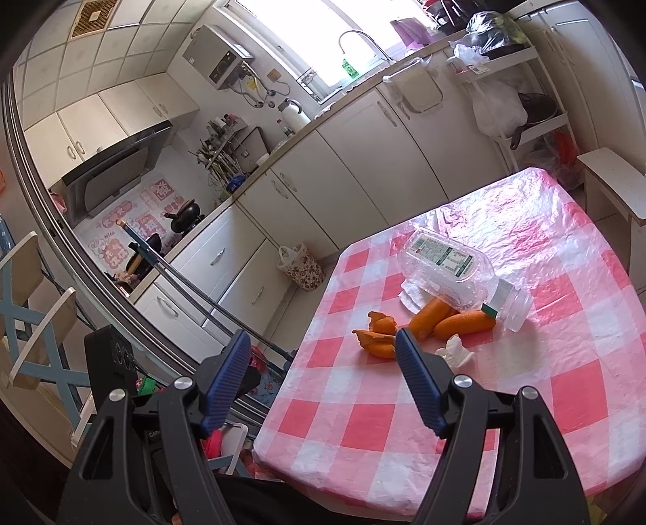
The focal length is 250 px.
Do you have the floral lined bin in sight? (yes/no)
Yes.

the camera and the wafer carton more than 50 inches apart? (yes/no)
I can't spot any wafer carton.

